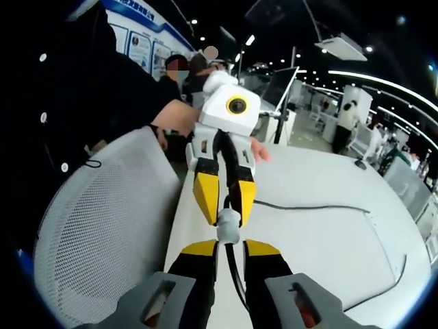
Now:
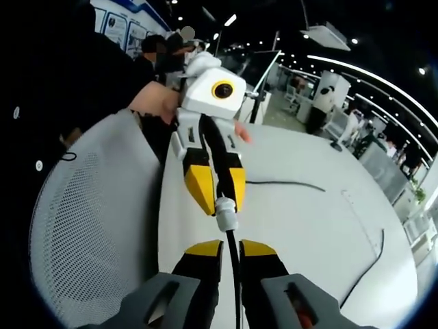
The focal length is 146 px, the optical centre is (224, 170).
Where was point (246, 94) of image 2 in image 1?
[267, 114]
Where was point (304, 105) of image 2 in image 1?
[329, 123]
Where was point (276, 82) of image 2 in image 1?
[301, 101]
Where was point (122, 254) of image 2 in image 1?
[130, 259]
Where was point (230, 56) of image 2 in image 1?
[255, 76]
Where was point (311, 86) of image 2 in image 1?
[335, 103]
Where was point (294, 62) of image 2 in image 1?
[317, 79]
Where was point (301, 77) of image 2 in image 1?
[325, 94]
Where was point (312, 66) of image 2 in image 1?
[334, 82]
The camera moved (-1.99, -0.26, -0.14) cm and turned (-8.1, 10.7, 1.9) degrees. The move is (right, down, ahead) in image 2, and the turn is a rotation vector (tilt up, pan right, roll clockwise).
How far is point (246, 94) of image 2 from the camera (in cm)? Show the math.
In image 1: (267, 114)
Lens distortion: too large to triangulate
Depth ≈ 57.1 cm
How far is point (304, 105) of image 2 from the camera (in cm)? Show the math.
In image 1: (329, 123)
Lens distortion: too large to triangulate
Depth ≈ 323.6 cm
